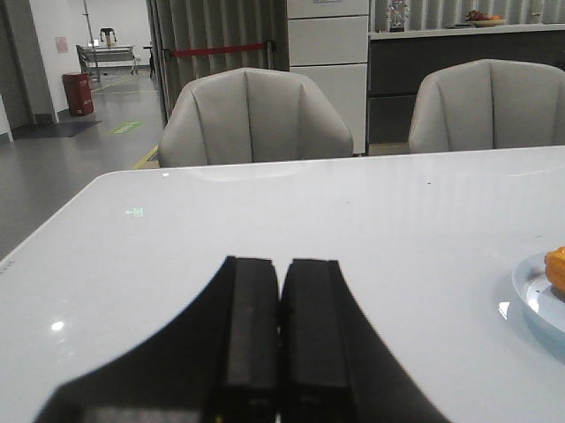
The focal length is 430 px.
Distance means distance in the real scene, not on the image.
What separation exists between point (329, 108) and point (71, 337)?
2.857 feet

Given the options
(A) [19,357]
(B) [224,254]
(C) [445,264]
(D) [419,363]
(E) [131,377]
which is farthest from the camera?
(B) [224,254]

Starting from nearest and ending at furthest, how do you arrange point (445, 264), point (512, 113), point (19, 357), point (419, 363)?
point (419, 363), point (19, 357), point (445, 264), point (512, 113)

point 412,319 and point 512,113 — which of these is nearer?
point 412,319

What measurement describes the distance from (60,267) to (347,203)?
1.350 ft

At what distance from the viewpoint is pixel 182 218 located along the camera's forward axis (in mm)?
662

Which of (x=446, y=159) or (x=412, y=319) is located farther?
(x=446, y=159)

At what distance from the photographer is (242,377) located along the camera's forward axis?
2.92 inches

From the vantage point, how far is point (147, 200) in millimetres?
743

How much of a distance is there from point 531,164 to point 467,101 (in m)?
0.303

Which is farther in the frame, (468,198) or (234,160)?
(234,160)

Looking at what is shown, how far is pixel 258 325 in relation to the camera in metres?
0.088

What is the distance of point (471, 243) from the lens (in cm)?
54.2

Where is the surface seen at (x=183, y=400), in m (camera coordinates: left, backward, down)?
(0.015, -0.064, 0.031)

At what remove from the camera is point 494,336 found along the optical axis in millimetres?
383

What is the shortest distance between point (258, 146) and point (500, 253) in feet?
2.509

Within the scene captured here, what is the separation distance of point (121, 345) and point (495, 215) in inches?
20.05

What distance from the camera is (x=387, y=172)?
0.821m

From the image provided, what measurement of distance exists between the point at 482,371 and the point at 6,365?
1.308 ft

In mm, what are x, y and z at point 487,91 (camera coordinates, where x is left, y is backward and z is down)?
(-510, -1088, -252)

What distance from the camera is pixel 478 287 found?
1.482ft

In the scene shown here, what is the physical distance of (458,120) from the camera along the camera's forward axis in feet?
3.509

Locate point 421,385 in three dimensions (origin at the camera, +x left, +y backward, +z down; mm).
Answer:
(-106, -336, 149)
